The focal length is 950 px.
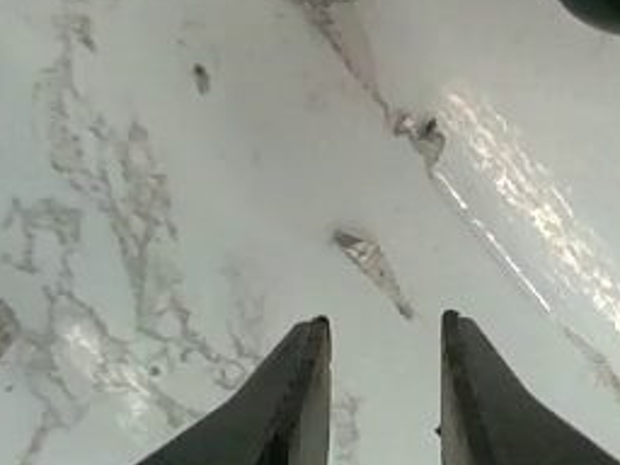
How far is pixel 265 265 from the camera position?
0.246 m

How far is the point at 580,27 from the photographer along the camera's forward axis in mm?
246

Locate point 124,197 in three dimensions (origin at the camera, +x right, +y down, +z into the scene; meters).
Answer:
(-0.046, -0.009, 0.241)

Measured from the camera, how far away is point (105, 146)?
9.44 inches

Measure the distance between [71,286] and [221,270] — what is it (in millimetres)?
37

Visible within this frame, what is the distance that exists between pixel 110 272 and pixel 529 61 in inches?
4.74

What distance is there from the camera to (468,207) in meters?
0.248

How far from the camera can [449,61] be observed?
0.244 meters

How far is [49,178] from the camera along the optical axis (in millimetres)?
240

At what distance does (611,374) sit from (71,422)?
0.144 metres

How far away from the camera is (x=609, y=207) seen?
0.251 meters

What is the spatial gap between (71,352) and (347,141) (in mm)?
87

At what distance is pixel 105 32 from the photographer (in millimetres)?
237

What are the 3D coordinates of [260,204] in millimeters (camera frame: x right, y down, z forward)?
(-12, -7, 244)

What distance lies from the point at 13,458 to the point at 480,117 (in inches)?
5.81

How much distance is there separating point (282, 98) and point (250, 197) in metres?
0.026

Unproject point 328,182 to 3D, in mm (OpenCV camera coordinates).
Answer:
(5, -13, 245)

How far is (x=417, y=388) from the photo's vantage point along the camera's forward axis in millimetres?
253
